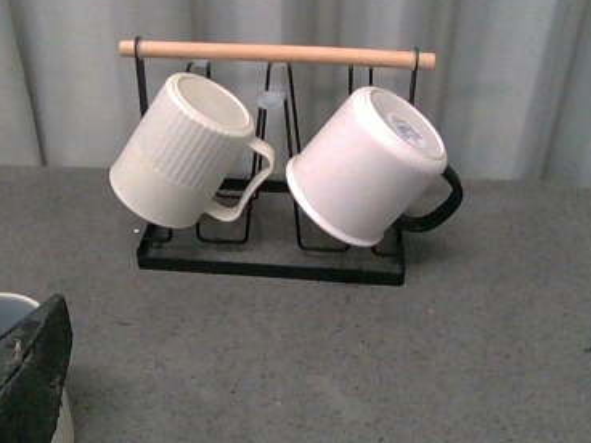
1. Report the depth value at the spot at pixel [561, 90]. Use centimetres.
67.1
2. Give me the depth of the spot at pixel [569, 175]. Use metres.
0.724
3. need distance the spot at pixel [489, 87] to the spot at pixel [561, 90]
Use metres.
0.080
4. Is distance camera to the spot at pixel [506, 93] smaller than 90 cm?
yes
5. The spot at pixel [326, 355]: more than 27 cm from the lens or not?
yes
